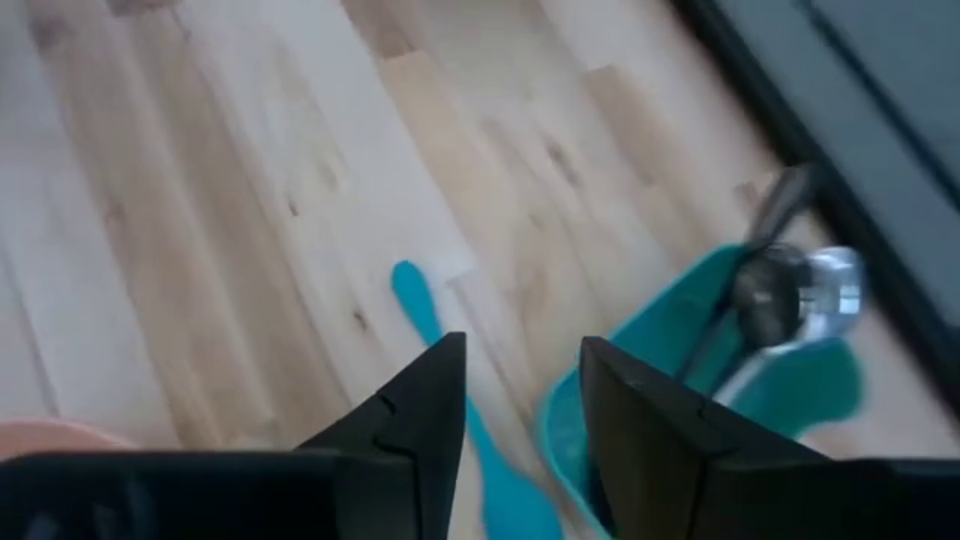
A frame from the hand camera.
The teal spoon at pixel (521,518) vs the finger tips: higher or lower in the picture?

lower

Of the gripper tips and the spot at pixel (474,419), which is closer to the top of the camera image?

the gripper tips

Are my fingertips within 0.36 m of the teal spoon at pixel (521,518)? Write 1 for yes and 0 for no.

1

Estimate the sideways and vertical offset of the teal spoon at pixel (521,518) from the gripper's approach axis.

right: 0.010 m; down: 0.150 m

